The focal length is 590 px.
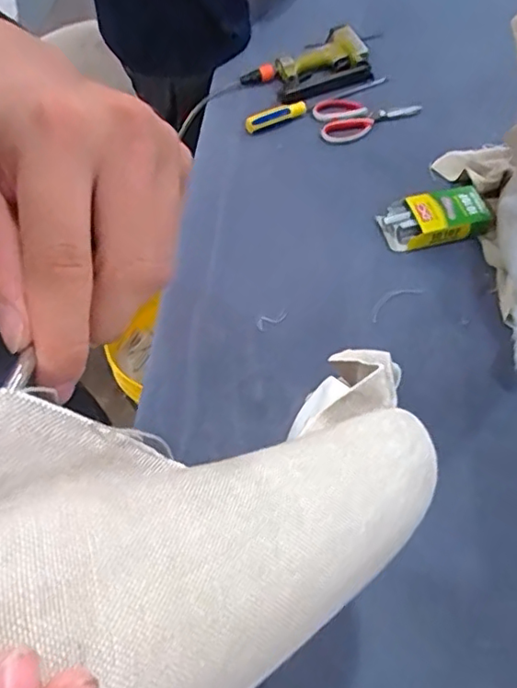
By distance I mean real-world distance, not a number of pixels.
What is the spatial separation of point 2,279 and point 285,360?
61.3 cm

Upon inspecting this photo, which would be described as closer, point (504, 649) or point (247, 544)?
point (247, 544)

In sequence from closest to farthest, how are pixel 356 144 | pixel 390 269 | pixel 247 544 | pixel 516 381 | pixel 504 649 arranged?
pixel 247 544 → pixel 504 649 → pixel 516 381 → pixel 390 269 → pixel 356 144

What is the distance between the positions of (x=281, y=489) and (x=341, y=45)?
1113 mm

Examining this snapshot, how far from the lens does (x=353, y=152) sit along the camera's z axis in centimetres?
101.3

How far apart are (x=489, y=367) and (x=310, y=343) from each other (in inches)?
9.30

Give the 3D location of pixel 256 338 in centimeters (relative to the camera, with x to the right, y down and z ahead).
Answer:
(-0.3, -0.7, 80.8)

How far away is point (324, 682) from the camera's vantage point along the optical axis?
591 millimetres

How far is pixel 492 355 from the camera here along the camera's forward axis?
0.781m

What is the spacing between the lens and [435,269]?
86.0 cm

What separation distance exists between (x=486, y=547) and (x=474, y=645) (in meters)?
0.101

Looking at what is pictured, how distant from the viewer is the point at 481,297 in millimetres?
822

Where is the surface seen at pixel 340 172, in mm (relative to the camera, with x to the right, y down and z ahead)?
(139, -289, 985)

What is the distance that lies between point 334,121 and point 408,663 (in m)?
0.843

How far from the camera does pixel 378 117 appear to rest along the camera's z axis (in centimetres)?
104.7

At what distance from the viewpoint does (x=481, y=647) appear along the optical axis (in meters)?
0.604

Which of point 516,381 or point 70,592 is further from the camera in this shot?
point 516,381

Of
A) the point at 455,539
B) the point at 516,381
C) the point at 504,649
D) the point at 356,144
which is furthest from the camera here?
the point at 356,144

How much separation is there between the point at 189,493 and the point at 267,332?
621 millimetres

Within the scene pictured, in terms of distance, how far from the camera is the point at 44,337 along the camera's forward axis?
0.614 feet

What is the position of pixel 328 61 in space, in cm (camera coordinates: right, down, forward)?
(13.7, -55.0, 113.5)

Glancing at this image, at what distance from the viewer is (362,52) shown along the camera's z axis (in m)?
1.109

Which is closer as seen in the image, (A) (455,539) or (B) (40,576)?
(B) (40,576)
